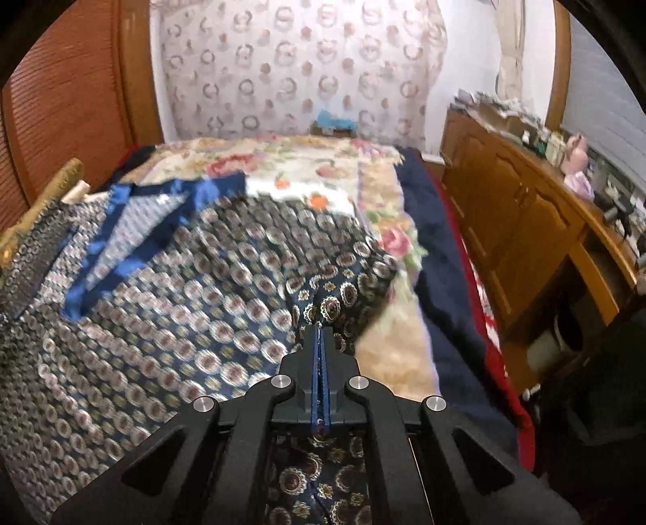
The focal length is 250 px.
How much is the distance from the spot at (x=195, y=216) to the spot at (x=375, y=189), in centimeters? Return JSON.
Answer:
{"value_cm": 76.1}
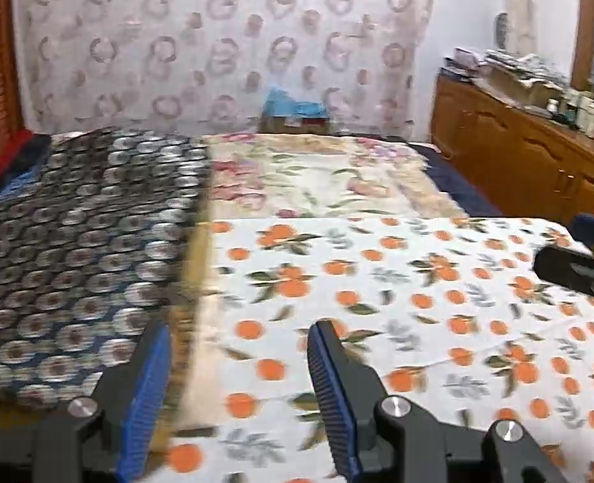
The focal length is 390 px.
How much is the distance from the spot at (x=157, y=193) to the spot at (x=569, y=217), in centimeters? Return JSON.
Answer:
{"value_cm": 159.5}
